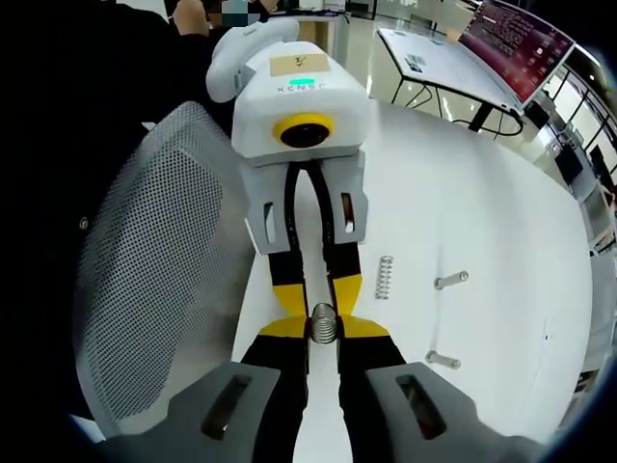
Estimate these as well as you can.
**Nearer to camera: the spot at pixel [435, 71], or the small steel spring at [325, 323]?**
The small steel spring at [325, 323]

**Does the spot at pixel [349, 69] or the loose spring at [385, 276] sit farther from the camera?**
The spot at pixel [349, 69]

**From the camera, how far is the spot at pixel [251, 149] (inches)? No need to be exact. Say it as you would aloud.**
Four inches

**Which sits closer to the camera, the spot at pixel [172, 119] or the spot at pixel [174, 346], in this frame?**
The spot at pixel [172, 119]

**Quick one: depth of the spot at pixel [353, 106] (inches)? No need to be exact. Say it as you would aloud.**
Three inches

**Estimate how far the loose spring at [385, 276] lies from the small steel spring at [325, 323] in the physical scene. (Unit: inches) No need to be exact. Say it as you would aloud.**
Six inches

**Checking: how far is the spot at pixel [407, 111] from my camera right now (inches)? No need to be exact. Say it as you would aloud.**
Fifteen inches

